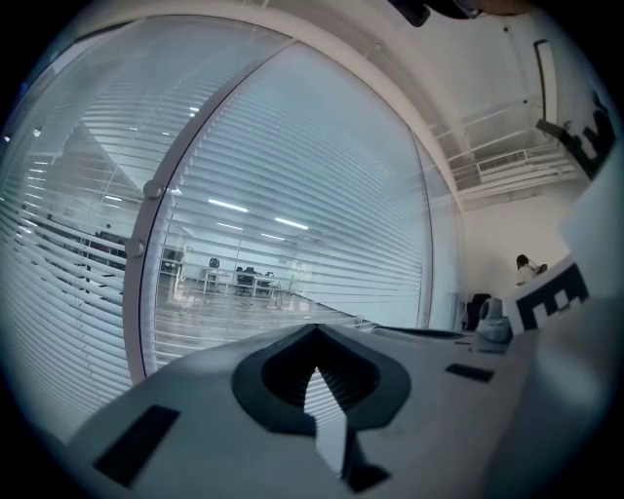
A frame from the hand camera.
Guess how far point column 374, row 302 is from the lens. Measure in inches. No need to be exact.

17

Tell me the distance between the camera and point column 400, row 149. Measure in inches. No need to be exact.

27

What depth would a depth sensor at the camera report for point column 303, row 286? Measure in inches. No need to be exact.

13

Tell me the distance from the viewpoint to point column 395, row 178. Measure in inches. No need to be exact.

23

How far apart are point column 307, row 314 and point column 374, row 302 in real space, point to point? Measure in inches. No need to be exact.

9

From the camera's viewpoint, is point column 307, row 314 closer in than point column 321, row 163?

Yes.

Compute the norm of the vector from point column 328, row 314 to point column 321, row 163. Measure in inches. No need to be exact.

16

Between point column 395, row 178 and point column 400, row 149, what's the distance? Measure in inches. No need to be exact.

12

